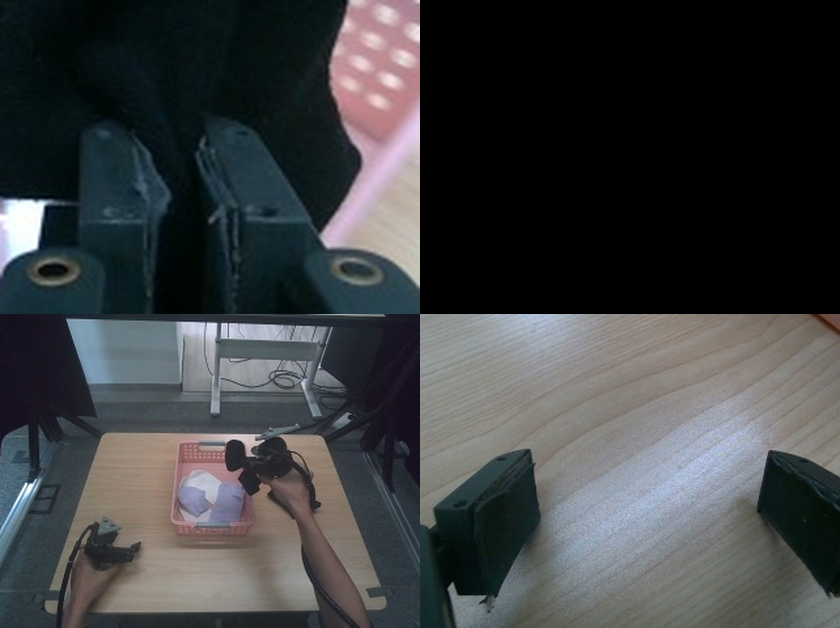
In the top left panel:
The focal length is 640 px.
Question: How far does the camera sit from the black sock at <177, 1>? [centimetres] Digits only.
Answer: 9.5

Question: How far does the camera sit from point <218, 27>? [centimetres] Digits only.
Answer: 9.7

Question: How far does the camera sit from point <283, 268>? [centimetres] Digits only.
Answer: 7.8

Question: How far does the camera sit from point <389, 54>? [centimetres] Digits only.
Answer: 29.4

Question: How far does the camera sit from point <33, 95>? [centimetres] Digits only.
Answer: 9.9

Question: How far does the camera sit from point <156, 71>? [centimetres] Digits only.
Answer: 9.7

